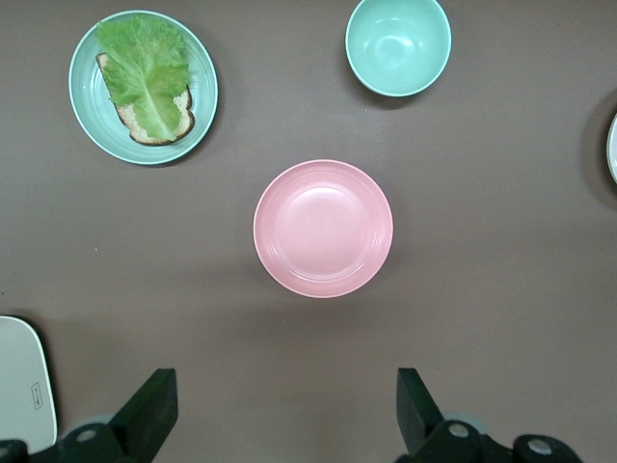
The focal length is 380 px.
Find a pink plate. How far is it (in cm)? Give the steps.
Position in the image: (322, 226)
Endpoints: (254, 229), (392, 229)
Span in pixels = 392 - 254 = 138 px
Real span ≈ 19.8 cm
Depth = focal length × real span / span in pixels = 380 × 19.8 / 138 = 54.5 cm
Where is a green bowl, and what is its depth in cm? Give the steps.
Position in the image: (397, 39)
Endpoints: (346, 48), (450, 48)
Span in pixels = 450 - 346 = 104 px
Real span ≈ 13.3 cm
Depth = focal length × real span / span in pixels = 380 × 13.3 / 104 = 48.6 cm
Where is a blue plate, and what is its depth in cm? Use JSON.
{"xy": [94, 111], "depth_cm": 51.4}
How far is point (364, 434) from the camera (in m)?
0.603
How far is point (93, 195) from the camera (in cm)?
54.5
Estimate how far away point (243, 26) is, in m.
0.516
